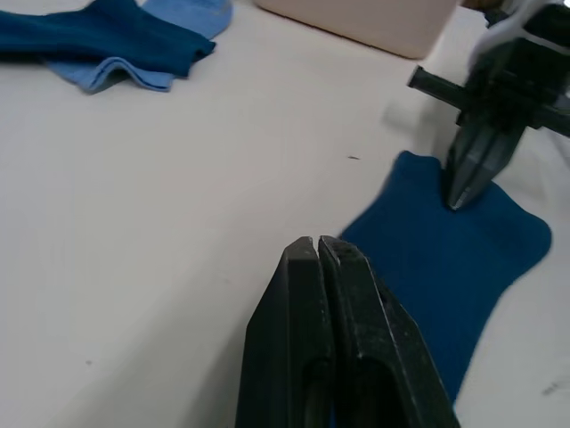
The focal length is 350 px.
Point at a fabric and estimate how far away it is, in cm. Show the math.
Pixel: (446, 262)
Opposite edges: (364, 212), (493, 306)
Size in the image = sqrt((493 - 364)**2 + (306 - 212)**2) = 160 px
True size ~ 7.3 cm
Distance from the camera = focal length * true size / size in the image = 350 * 7.3 / 160 = 16.0 cm
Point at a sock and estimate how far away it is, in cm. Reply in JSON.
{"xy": [108, 28], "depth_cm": 27.7}
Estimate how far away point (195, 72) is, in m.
0.274
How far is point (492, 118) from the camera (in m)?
0.207
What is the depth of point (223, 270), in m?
0.148
